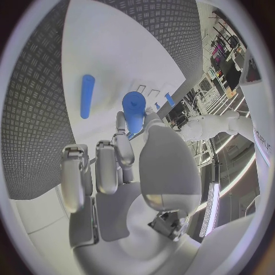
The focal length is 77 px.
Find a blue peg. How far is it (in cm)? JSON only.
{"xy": [87, 95], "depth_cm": 7.4}
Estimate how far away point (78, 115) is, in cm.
10.4
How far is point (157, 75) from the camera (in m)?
0.148
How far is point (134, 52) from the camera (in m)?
0.080
